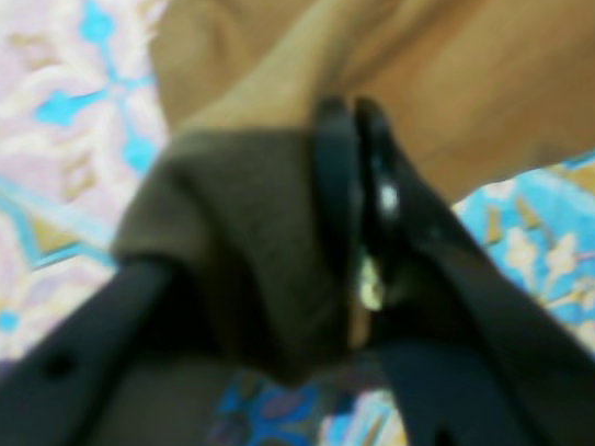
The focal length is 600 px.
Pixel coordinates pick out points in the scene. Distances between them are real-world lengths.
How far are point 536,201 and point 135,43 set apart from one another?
0.165m

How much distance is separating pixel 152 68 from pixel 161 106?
0.015 metres

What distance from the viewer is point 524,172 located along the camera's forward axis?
228 mm

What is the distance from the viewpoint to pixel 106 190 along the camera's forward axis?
22.1 centimetres

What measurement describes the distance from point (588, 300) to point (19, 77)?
235mm

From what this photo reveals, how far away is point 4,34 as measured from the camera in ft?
0.697

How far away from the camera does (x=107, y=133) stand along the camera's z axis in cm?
21.9

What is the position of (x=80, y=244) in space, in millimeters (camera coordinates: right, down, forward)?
(-79, 7, 223)

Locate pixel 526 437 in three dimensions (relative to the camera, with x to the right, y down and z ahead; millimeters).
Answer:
(22, 20, 57)

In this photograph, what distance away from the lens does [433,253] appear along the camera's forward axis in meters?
0.084

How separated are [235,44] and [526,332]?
15.3cm

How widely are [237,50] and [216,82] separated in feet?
0.042

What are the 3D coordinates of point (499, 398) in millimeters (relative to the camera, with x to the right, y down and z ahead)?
(21, 18, 63)

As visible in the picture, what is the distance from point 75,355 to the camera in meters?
0.070

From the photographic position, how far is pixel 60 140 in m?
0.218

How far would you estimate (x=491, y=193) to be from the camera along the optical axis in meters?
0.230

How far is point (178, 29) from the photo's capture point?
0.208m
